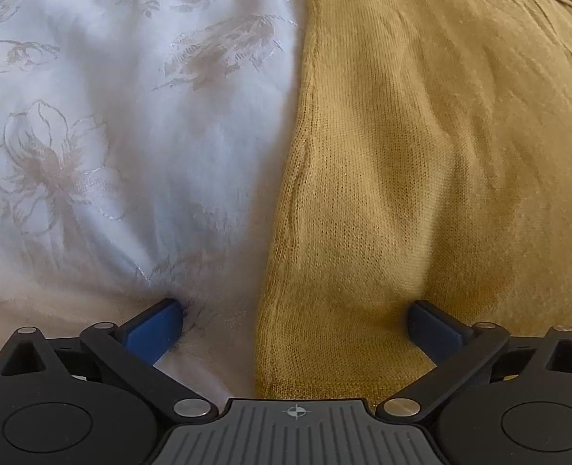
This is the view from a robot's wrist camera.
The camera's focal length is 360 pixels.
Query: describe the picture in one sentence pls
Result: A wrist-camera view of a dark gripper with blue-tipped fingers over a mustard-yellow cloth lying on a pale floral-patterned fabric.
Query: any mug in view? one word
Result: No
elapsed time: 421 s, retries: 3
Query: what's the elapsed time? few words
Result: 421 s
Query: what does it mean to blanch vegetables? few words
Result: Boil briefly, then chill in ice water
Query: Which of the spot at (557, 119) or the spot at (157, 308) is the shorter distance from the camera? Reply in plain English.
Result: Between the spot at (157, 308) and the spot at (557, 119), the nearer to the camera turns out to be the spot at (157, 308).
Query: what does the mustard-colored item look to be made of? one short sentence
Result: It looks like a woven or knitted fabric.
